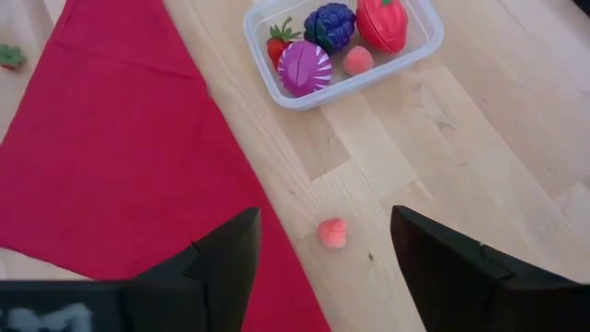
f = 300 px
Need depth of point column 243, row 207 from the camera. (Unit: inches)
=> Approximately 11.9in.
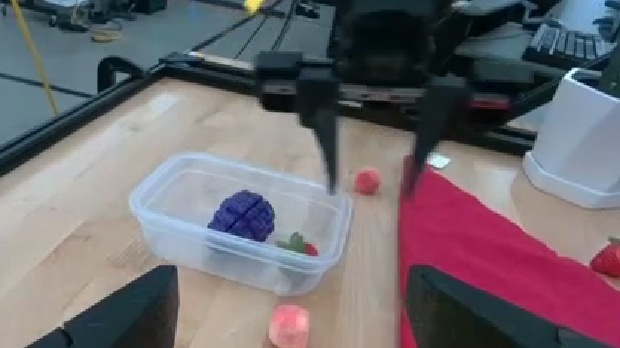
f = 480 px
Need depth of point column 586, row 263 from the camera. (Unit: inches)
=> Approximately 20.5in.
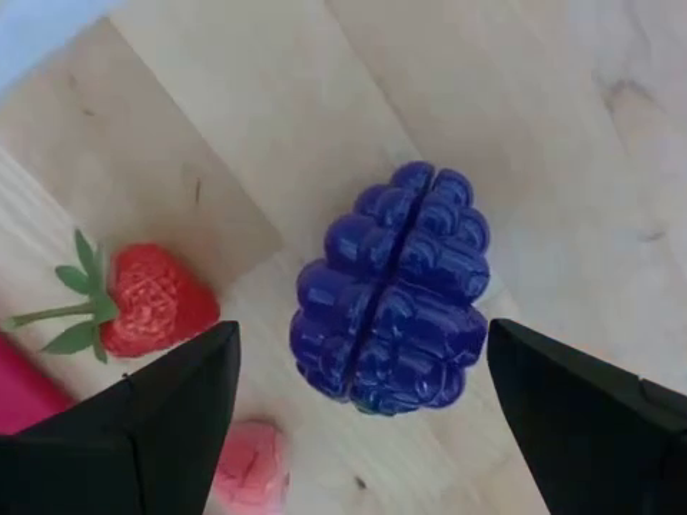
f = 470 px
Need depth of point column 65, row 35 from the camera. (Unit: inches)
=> Approximately 4.5in.
